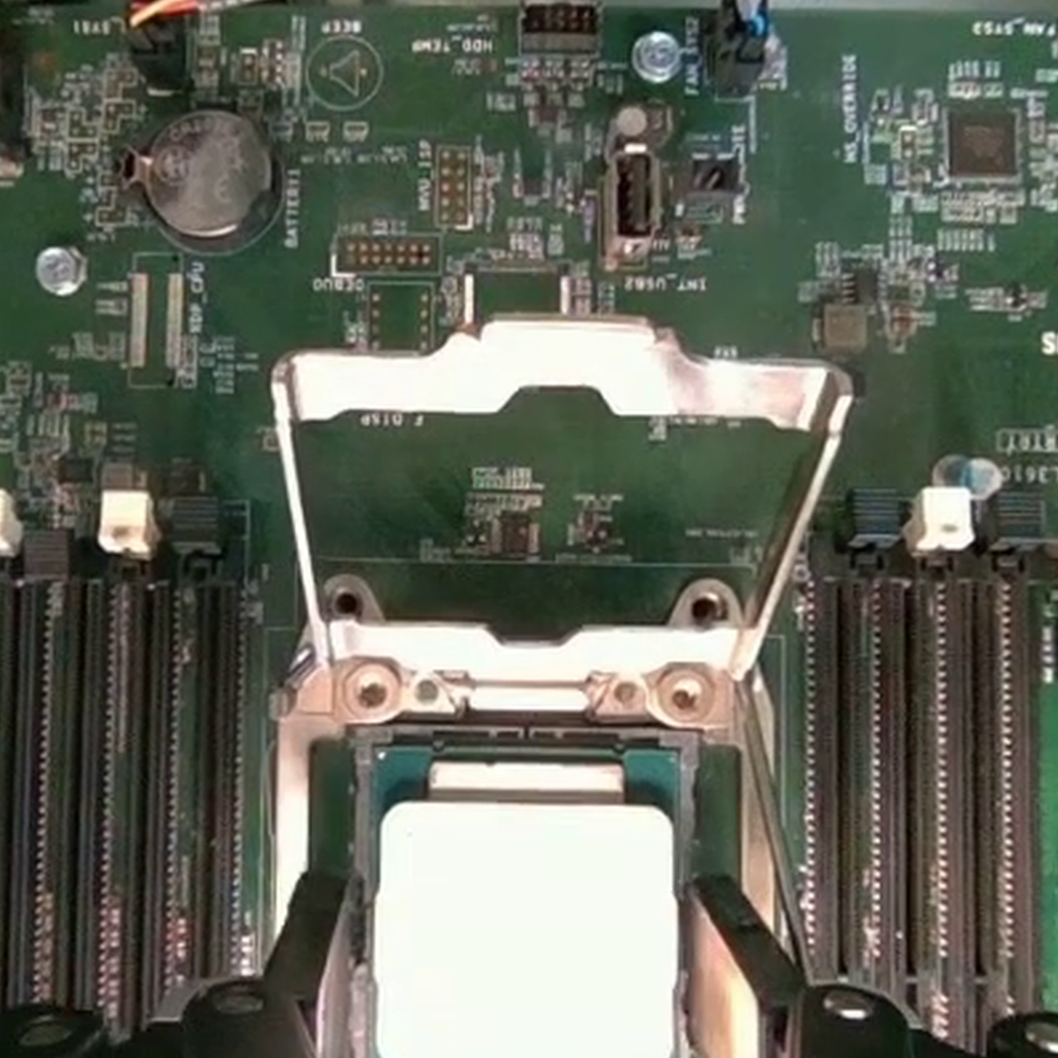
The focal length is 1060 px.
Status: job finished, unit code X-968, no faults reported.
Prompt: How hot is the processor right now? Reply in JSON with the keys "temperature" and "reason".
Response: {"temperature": null, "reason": "A photo can't show how hot the processor is."}

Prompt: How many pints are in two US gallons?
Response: 16 pints

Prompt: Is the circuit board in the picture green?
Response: Yes, the circuit board is green.

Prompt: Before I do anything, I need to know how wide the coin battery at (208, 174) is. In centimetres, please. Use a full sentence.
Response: The span of the coin battery at (208, 174) from edge to edge is 2 cm.

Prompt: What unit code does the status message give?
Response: X-968

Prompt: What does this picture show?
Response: It shows a green computer motherboard with a processor in an open socket, long memory slots on both sides, and black gripper parts at the bottom edge.

